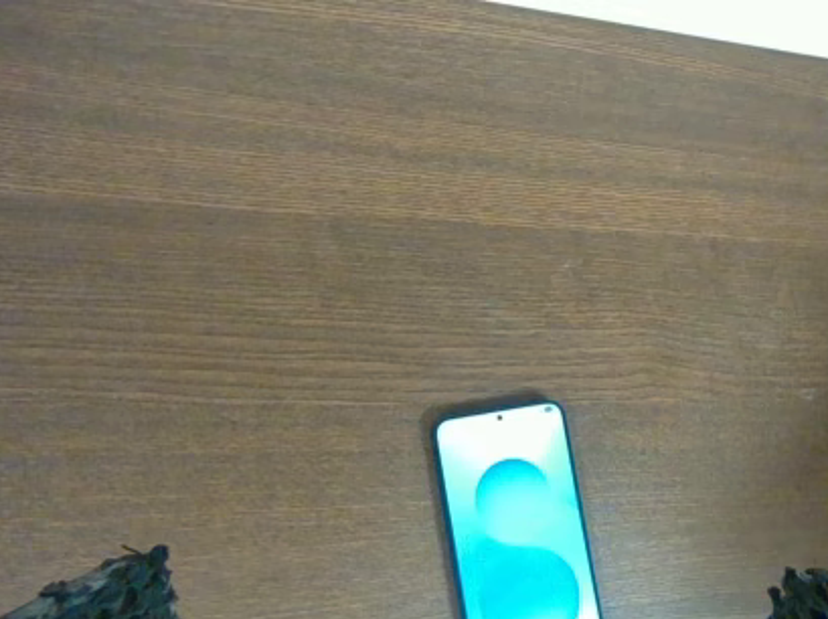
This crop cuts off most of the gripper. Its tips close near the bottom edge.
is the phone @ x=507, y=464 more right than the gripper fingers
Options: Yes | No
Yes
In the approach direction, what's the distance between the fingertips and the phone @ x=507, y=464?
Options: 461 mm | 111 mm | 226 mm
226 mm
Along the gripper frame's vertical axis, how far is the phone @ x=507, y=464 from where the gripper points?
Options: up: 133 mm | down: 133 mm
down: 133 mm
